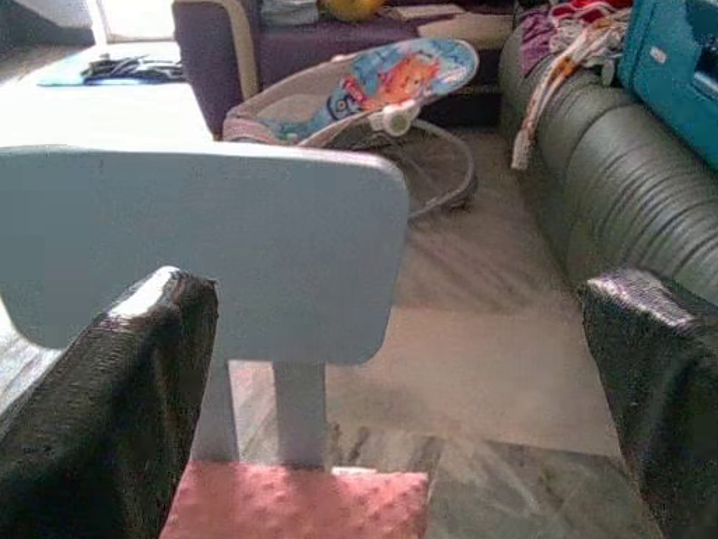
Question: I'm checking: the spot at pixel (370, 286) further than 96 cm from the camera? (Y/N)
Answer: N

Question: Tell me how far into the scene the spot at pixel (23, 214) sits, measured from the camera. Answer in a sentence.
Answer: The spot at pixel (23, 214) has a depth from the camera of 46.3 cm.

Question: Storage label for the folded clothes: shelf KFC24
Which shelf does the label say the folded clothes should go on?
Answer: The label says the folded clothes should go on shelf KFC24.

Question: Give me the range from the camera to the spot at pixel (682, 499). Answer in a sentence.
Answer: The spot at pixel (682, 499) lies at roughly 7.5 cm from the camera.

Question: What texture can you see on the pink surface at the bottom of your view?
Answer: The pink surface is covered in small raised bumps.

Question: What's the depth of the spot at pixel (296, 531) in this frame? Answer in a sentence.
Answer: The spot at pixel (296, 531) appears at a camera distance of 48.1 cm.

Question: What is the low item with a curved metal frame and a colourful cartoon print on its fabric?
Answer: A baby bouncer

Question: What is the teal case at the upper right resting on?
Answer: The grey-green sofa

